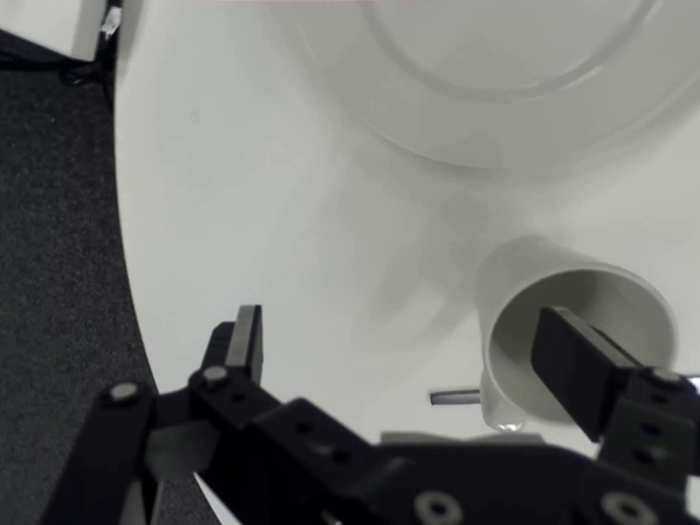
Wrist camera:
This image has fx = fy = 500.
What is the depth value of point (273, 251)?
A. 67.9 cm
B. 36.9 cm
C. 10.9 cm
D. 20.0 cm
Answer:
B. 36.9 cm
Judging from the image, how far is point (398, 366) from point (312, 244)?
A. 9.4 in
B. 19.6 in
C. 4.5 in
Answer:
C. 4.5 in
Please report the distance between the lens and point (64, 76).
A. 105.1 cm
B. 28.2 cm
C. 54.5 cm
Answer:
A. 105.1 cm
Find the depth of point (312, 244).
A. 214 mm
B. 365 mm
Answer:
B. 365 mm
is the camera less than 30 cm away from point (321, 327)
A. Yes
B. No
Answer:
B. No
